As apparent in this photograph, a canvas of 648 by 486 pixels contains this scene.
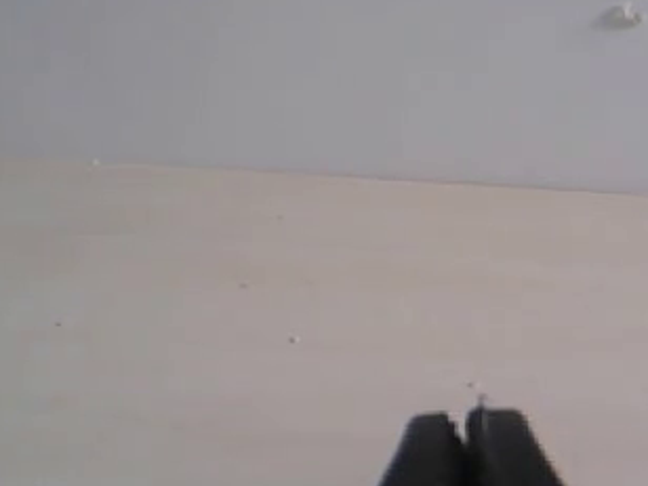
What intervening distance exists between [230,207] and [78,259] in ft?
0.338

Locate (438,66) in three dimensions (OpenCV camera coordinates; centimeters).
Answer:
(7.3, -11.3, 65.4)

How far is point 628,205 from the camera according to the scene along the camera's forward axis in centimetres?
67.4

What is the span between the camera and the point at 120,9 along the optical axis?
0.656 metres

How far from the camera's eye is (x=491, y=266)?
600 millimetres

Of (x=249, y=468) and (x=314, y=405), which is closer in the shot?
(x=249, y=468)

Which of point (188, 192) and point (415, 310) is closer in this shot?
point (415, 310)

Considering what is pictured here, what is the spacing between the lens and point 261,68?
0.667m

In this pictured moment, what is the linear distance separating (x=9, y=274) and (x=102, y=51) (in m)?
0.166

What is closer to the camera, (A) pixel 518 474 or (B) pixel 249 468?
(A) pixel 518 474

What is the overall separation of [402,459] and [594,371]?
0.426 meters

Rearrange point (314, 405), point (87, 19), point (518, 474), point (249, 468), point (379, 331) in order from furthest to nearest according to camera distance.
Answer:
1. point (87, 19)
2. point (379, 331)
3. point (314, 405)
4. point (249, 468)
5. point (518, 474)

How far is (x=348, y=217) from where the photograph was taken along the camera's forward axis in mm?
651

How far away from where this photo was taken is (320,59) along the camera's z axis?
660 mm

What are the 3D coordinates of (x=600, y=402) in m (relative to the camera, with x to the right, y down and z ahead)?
(0.132, 0.077, 0.486)

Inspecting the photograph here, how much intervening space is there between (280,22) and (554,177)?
20.8cm

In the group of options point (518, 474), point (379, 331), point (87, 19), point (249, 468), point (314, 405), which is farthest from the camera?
point (87, 19)

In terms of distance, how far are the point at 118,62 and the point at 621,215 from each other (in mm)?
338

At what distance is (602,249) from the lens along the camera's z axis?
62.0cm

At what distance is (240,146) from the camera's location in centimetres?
69.9

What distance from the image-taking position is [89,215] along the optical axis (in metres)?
0.649

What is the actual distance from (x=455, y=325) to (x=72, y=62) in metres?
0.307

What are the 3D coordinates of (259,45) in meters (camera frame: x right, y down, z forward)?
(-0.040, -0.125, 0.659)
